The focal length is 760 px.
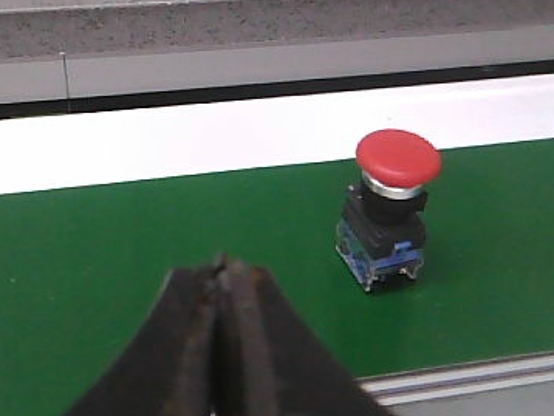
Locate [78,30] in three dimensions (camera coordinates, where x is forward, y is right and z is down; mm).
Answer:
(534, -144, -129)

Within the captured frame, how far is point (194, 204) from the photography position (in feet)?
1.38

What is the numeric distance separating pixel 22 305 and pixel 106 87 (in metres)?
0.27

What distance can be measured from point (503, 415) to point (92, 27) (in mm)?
365

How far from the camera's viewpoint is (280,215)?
419 millimetres

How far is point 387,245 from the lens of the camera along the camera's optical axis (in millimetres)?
359

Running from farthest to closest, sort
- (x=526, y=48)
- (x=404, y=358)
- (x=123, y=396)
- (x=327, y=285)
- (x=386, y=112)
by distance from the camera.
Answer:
(x=526, y=48) → (x=386, y=112) → (x=327, y=285) → (x=404, y=358) → (x=123, y=396)

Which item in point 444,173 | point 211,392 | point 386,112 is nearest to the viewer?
point 211,392

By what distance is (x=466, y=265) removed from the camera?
401mm

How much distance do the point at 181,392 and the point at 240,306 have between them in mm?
21

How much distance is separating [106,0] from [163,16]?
0.140ft

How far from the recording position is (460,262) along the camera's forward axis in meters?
0.40

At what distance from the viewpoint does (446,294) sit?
1.267ft

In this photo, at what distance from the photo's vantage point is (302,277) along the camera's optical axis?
0.39 metres

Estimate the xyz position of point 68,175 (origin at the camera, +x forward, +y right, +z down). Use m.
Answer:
(0.531, -0.148, -0.023)

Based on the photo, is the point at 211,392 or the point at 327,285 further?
the point at 327,285

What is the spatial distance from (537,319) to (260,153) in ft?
0.81

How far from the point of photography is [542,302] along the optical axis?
388 millimetres

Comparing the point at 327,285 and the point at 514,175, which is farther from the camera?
the point at 514,175

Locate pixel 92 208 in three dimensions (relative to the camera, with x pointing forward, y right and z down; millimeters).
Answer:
(413, -102, 0)

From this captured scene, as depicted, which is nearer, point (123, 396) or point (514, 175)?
point (123, 396)

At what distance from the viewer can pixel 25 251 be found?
38.5 cm
